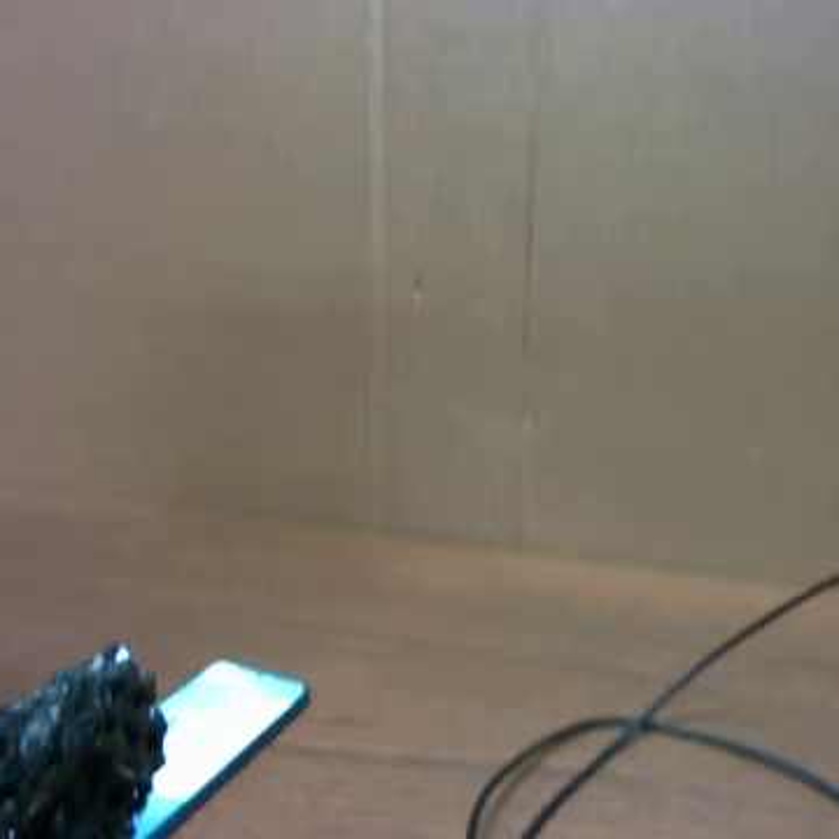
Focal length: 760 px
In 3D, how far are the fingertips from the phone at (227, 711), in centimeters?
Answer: 41.4
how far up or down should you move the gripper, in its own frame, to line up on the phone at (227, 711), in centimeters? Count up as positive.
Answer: -27.0
